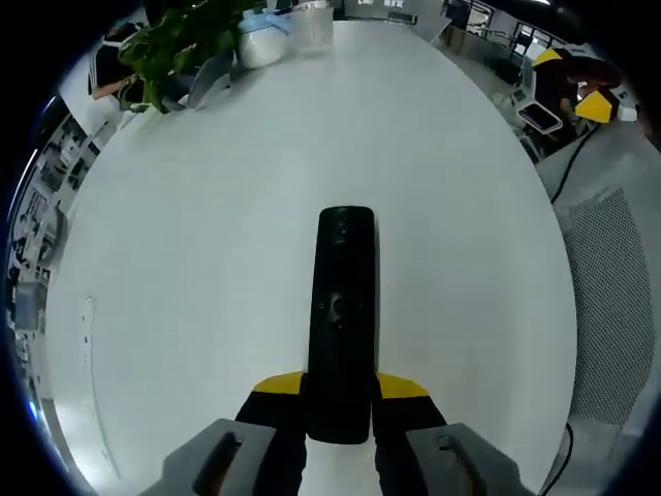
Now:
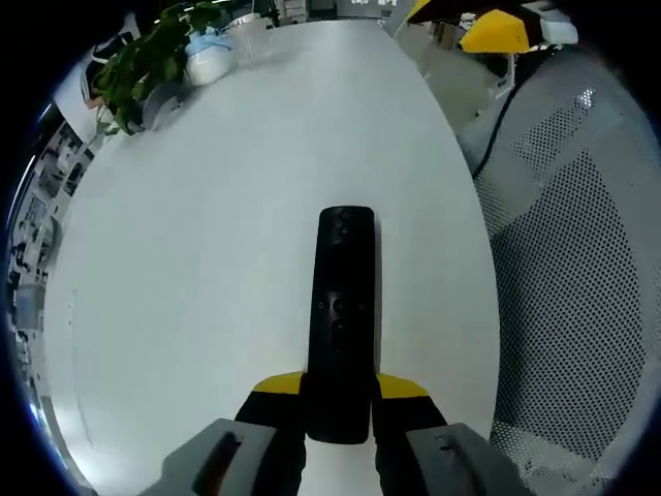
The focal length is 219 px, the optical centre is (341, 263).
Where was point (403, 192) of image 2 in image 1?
[520, 217]
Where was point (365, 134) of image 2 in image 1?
[480, 156]
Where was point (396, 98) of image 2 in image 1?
[483, 120]
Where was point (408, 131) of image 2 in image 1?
[506, 158]
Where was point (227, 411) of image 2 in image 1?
hidden
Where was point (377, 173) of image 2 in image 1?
[501, 196]
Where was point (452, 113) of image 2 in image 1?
hidden
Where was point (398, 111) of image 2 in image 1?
[491, 135]
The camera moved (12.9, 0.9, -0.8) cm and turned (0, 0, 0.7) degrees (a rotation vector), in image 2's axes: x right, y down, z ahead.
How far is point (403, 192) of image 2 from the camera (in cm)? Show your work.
In image 1: (520, 217)
Lens distortion: too large to triangulate
Depth by eye ≈ 16.8 cm
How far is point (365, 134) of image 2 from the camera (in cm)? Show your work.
In image 1: (480, 156)
Lens distortion: too large to triangulate
Depth by eye ≈ 19.2 cm
